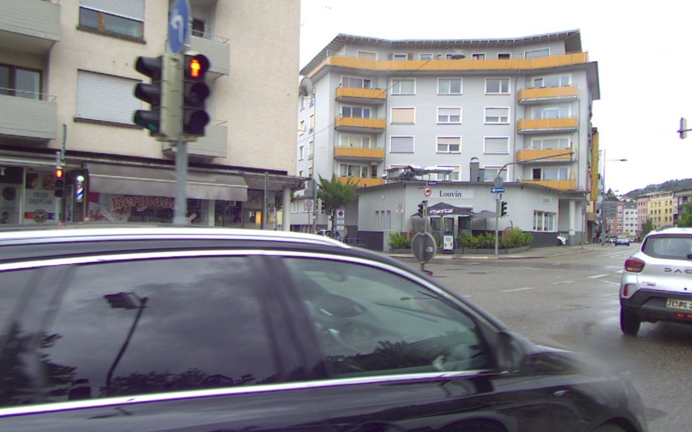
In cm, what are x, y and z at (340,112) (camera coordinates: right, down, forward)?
(-61, -956, 5146)

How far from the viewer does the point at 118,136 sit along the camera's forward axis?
56.6 feet

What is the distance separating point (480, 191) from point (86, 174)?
90.1 feet

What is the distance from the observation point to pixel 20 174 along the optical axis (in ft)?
50.8

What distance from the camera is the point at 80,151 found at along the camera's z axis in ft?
54.1

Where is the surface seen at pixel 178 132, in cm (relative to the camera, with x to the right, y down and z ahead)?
(-174, -83, 538)

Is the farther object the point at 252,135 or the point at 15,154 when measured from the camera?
the point at 252,135

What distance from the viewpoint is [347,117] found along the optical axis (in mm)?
51670

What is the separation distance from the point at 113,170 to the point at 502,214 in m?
27.4

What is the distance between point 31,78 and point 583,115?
2106 inches

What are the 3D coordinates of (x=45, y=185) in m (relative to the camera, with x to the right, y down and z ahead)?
(-10.49, -1.02, 17.59)

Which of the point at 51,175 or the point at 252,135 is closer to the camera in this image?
the point at 51,175

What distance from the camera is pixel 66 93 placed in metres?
16.2

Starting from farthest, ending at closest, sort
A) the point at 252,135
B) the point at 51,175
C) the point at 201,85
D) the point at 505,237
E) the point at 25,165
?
the point at 505,237
the point at 252,135
the point at 25,165
the point at 51,175
the point at 201,85

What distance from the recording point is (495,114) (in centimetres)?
5407

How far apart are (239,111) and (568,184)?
129 ft

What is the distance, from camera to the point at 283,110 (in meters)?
21.6

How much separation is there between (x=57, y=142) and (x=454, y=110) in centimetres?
4354

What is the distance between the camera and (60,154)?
16.1m

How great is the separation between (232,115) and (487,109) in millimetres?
38966

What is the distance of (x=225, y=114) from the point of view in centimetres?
1982

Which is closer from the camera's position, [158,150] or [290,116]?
[158,150]

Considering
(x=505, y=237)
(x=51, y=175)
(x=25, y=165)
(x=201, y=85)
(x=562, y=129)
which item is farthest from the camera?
(x=562, y=129)
